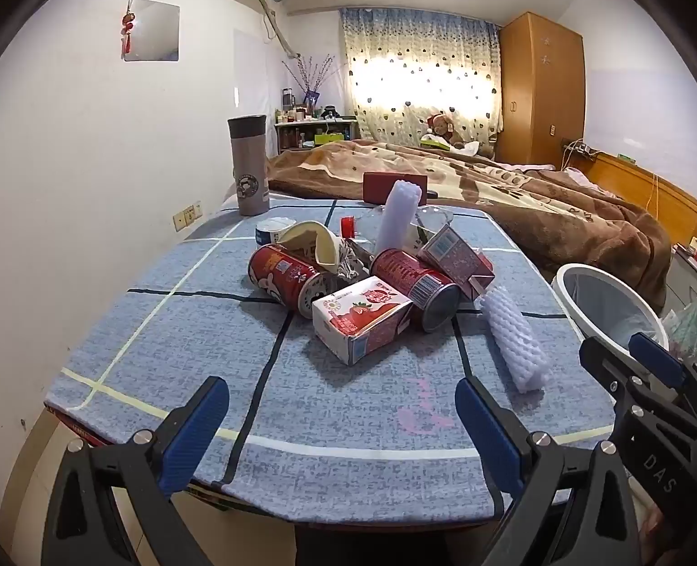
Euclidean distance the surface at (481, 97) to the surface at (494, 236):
262.0 cm
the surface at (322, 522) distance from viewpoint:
10.6 cm
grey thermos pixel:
(248, 166)
